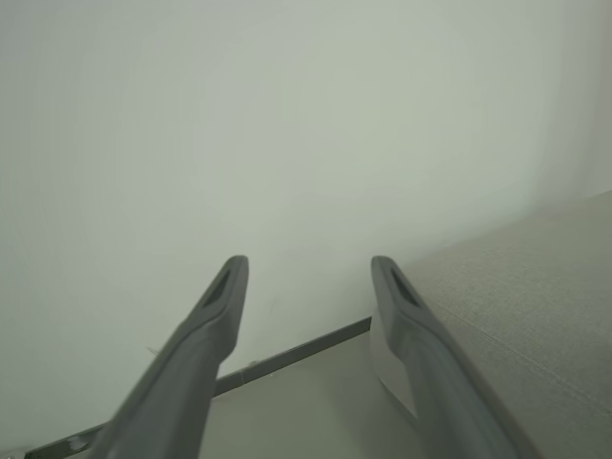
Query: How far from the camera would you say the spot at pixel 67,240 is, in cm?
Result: Seen from the camera, the spot at pixel 67,240 lies at a depth of 54 cm.
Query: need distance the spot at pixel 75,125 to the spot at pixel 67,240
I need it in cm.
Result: Measured point to point, the spot at pixel 75,125 and the spot at pixel 67,240 are 20 cm apart.
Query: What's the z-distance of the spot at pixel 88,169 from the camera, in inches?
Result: Measured from the camera, the spot at pixel 88,169 is 21 in away.
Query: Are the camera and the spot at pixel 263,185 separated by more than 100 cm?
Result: no
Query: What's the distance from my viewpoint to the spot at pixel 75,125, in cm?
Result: The spot at pixel 75,125 sits 49 cm from the camera.
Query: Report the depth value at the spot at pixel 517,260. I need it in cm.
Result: In camera coordinates, the spot at pixel 517,260 has a depth of 52 cm.
